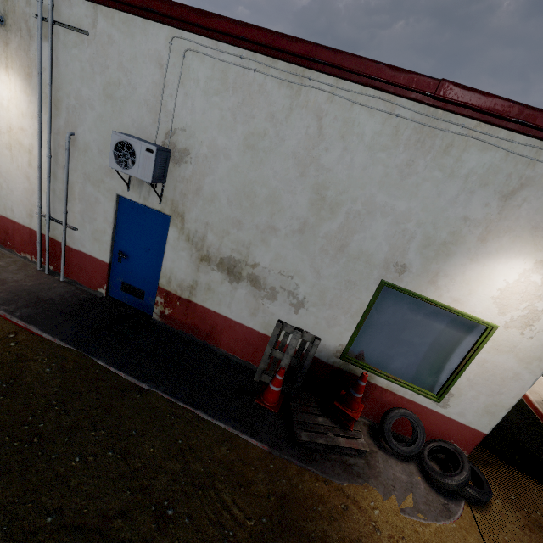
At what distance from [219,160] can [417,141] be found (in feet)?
9.16

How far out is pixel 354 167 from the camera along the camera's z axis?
12.4ft

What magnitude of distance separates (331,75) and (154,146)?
8.58ft

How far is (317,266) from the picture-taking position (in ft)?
14.2

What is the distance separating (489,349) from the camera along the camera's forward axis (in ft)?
13.2

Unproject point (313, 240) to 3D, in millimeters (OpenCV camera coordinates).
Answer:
(652, -481, 4215)

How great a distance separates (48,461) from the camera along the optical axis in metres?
2.93

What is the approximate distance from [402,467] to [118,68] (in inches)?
301

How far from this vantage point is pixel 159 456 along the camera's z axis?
3.33 m

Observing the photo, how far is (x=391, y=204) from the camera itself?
12.4 feet

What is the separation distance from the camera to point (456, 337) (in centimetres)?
415

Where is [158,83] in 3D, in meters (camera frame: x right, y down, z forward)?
(-1.71, -2.84, 4.11)

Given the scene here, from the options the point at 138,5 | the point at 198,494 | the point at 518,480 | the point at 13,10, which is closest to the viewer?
the point at 198,494

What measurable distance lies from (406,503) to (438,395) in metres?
1.61

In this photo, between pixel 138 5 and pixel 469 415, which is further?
pixel 469 415

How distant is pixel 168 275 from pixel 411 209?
4196 mm

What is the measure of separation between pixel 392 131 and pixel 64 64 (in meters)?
5.22

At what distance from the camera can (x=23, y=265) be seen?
570 centimetres

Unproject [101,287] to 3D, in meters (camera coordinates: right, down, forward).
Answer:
(-3.52, 0.32, 5.61)

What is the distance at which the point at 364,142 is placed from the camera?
365 cm

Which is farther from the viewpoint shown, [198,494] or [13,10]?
[13,10]

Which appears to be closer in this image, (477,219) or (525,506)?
(477,219)

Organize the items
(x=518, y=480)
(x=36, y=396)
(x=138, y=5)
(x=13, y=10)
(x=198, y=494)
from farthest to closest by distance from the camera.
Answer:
(x=518, y=480) → (x=13, y=10) → (x=138, y=5) → (x=36, y=396) → (x=198, y=494)
